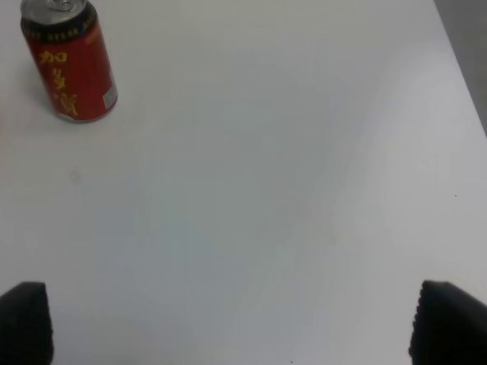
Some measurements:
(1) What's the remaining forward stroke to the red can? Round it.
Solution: The fingertips would come level with the red can after a forward move of 13 in.
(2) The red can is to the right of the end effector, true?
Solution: No
